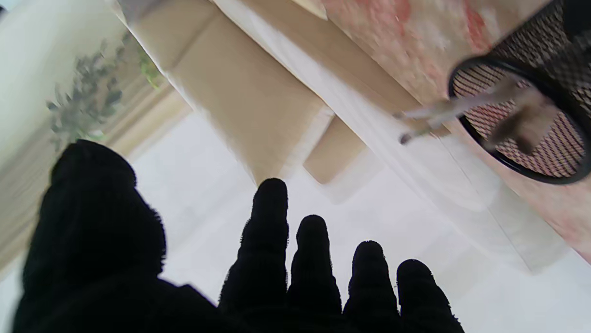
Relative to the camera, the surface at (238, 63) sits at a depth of 617 millimeters.
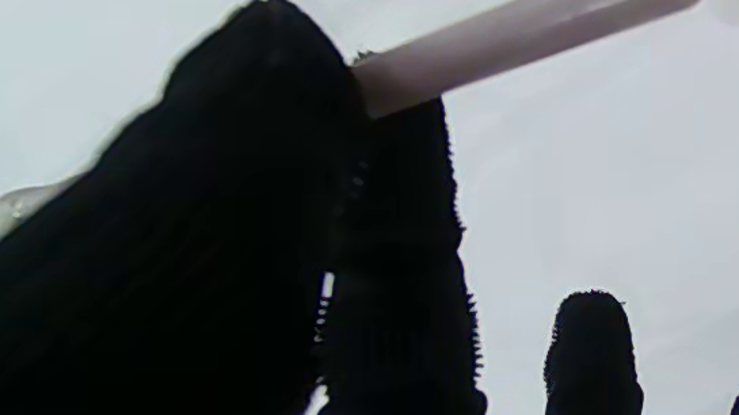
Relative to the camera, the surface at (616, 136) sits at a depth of 468 millimeters.
